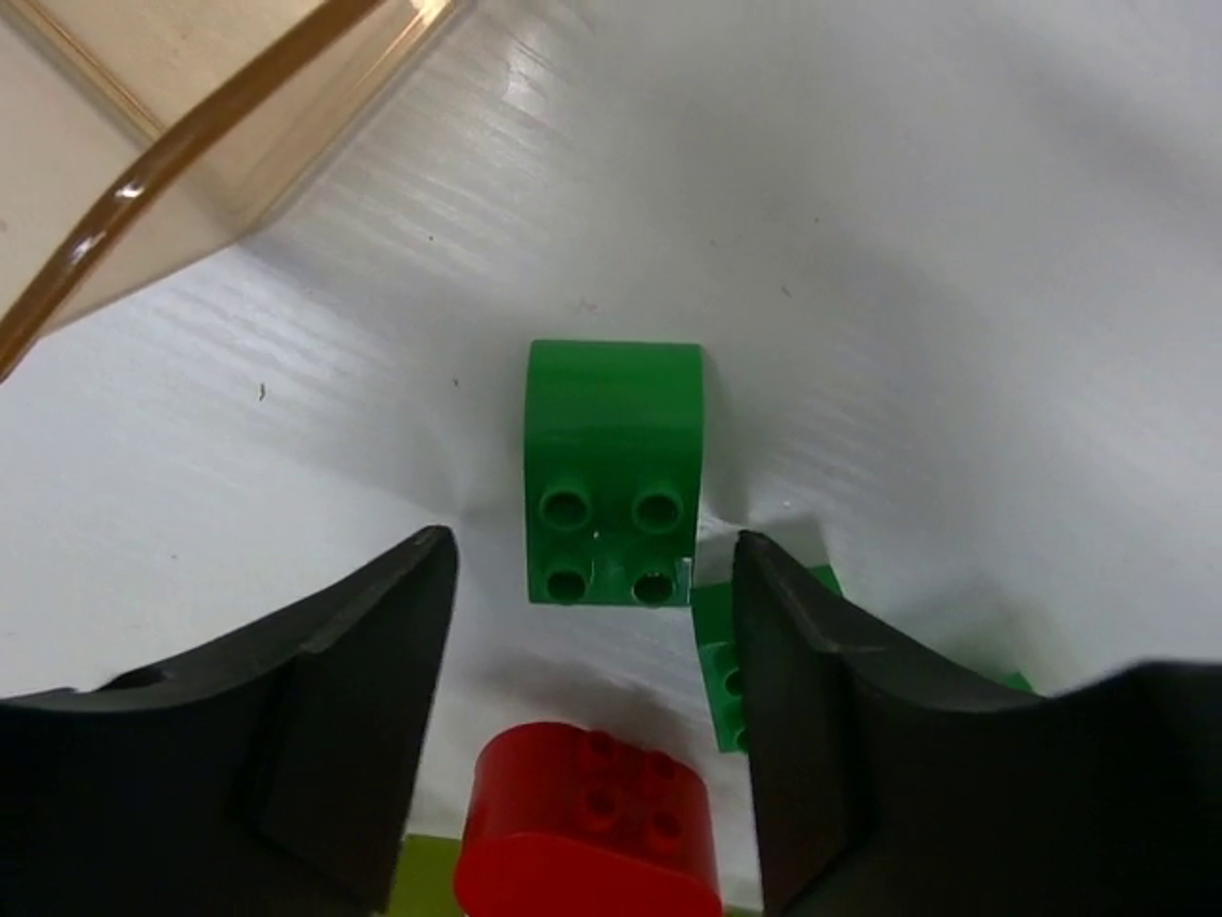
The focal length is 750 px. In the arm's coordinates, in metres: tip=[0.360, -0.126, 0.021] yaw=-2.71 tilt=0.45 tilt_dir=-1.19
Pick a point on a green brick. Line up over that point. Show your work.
Green brick: pixel (613, 430)
Spot straight below the gripper: (580, 549)
Gap right in the picture ≈ 0.006 m
Gap up in the picture ≈ 0.028 m
Picture right, in the arm's axes = (cos(yaw), sin(yaw)) = (cos(-2.71), sin(-2.71)) = (-0.908, -0.418)
Picture up, in the arm's axes = (-sin(yaw), cos(yaw)) = (0.418, -0.908)
Move = gap right × picture right + gap up × picture up = 0.006 × (-0.908, -0.418) + 0.028 × (0.418, -0.908) = (0.006, -0.028) m
Target = tip + move = (0.360, -0.126) + (0.006, -0.028) = (0.366, -0.154) m
Distance to move = √(0.006² + (-0.028)²) = 0.029 m
Lined up before the move (within 0.02 m)? 0.029 ≥ 0.02, so no
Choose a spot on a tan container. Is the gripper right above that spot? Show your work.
Tan container: pixel (210, 104)
Spot straight below the gripper: (580, 549)
Gap right in the picture ≈ -0.060 m
Gap up in the picture ≈ 0.080 m
Picture right, in the arm's axes = (cos(yaw), sin(yaw)) = (cos(-2.71), sin(-2.71)) = (-0.908, -0.418)
Picture up, in the arm's axes = (-sin(yaw), cos(yaw)) = (0.418, -0.908)
Move = gap right × picture right + gap up × picture up = -0.060 × (-0.908, -0.418) + 0.080 × (0.418, -0.908) = (0.088, -0.048) m
Target = tip + move = (0.360, -0.126) + (0.088, -0.048) = (0.448, -0.174) m
Distance to move = √(0.088² + (-0.048)²) = 0.100 m
Lined up (within 0.02 m)? 0.100 ≥ 0.02, so no
